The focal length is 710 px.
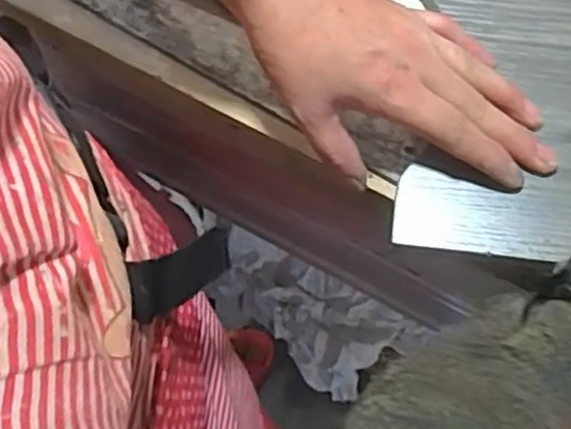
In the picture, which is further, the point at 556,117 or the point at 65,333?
the point at 556,117

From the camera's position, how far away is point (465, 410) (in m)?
0.300

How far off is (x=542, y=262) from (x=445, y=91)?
94mm

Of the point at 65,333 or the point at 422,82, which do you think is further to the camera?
the point at 422,82

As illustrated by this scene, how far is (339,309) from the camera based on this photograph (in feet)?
2.919

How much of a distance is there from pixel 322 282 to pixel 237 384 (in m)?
0.295

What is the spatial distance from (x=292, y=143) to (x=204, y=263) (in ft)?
0.317

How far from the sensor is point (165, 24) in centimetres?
41.7

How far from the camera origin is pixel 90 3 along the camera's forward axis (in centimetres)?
42.6

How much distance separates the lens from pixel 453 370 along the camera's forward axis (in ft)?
1.024

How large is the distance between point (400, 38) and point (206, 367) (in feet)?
0.960

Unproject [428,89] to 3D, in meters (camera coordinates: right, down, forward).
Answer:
(0.068, -0.060, 0.332)

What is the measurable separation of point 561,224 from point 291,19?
0.163m

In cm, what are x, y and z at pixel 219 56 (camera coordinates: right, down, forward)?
(-3.8, -9.1, 40.6)

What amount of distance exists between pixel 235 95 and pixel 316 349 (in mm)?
565

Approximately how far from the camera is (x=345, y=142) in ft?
1.160

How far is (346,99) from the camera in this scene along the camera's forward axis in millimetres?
331

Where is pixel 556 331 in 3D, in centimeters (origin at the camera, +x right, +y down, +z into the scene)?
(11.8, 5.0, 30.9)

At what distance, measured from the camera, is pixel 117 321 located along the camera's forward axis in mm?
274

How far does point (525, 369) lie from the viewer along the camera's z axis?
0.298 metres
